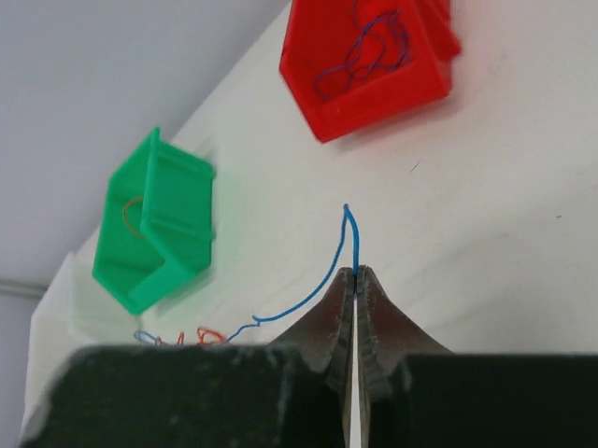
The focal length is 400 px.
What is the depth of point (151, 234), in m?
0.39
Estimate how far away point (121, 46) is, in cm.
53.3
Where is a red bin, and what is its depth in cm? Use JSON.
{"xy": [344, 103], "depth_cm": 30.8}
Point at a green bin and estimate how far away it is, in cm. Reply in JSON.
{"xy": [157, 232], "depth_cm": 39.4}
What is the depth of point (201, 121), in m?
0.59
